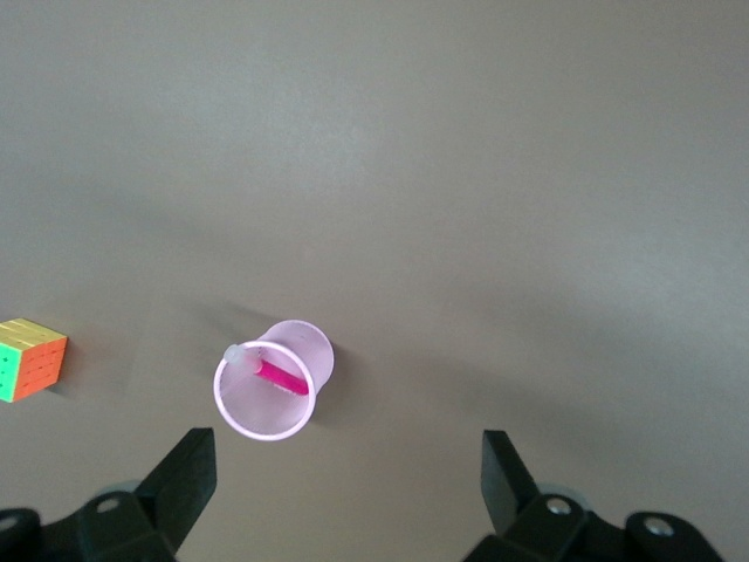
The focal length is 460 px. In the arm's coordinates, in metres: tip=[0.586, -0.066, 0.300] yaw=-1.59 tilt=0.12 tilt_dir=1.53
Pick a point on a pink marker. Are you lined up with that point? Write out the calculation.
Pink marker: pixel (235, 354)
Where the gripper would land: (404, 321)
Offset right in the picture ≈ -0.136 m
Offset up in the picture ≈ -0.012 m
Picture right, in the arm's axes = (cos(yaw), sin(yaw)) = (cos(-1.59), sin(-1.59)) = (-0.019, -1.000)
Picture up, in the arm's axes = (-sin(yaw), cos(yaw)) = (1.000, -0.019)
Move = offset right * picture right + offset up * picture up = -0.136 * (-0.019, -1.000) + (-0.012) * (1.000, -0.019) = (-0.009, 0.136) m
Target = tip + move = (0.586, -0.066) + (-0.009, 0.136) = (0.577, 0.070) m
Distance to move = sqrt((-0.009)^2 + 0.136^2) = 0.136 m
Lined up (within 0.02 m)? 0.136 >= 0.02, so no
